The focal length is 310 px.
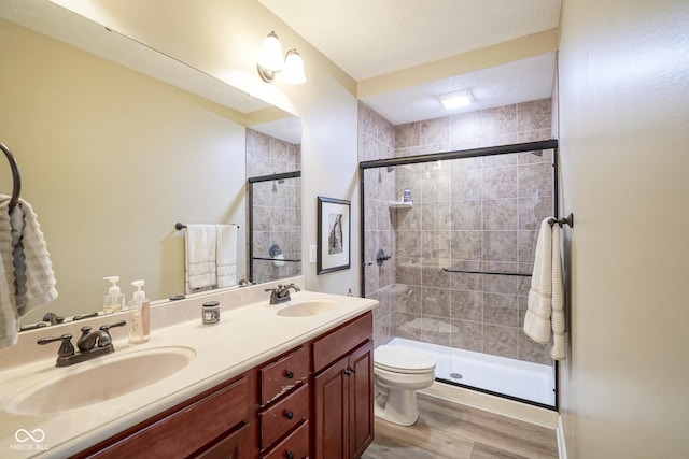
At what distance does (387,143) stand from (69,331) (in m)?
2.95

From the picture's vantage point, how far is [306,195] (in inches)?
84.5

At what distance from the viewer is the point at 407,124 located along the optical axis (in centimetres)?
343

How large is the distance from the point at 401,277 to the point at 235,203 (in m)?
2.11

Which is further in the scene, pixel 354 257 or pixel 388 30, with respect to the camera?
pixel 354 257

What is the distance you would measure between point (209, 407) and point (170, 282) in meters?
0.70

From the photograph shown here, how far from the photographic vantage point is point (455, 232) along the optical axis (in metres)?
3.08

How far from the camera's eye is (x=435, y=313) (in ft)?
10.3

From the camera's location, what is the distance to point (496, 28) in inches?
81.3

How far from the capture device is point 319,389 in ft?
4.40

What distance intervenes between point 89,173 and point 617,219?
161cm

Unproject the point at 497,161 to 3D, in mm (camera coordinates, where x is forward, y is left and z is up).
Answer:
(2889, -1434, 634)

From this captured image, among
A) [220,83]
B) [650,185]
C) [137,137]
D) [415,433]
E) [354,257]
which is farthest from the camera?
[354,257]

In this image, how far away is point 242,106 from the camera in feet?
5.69

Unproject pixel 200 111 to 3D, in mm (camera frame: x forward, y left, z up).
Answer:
(1537, 715, 589)

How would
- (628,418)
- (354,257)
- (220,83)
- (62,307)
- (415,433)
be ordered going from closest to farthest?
(628,418), (62,307), (220,83), (415,433), (354,257)

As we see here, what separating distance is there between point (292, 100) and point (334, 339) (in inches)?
59.9

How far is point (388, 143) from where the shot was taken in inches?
132

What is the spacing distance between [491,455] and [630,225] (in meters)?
1.84

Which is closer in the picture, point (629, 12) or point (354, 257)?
point (629, 12)

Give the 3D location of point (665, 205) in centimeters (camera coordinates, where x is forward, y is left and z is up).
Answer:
(45, -47, 3)

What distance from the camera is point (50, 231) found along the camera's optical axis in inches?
41.1

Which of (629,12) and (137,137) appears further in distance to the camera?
(137,137)
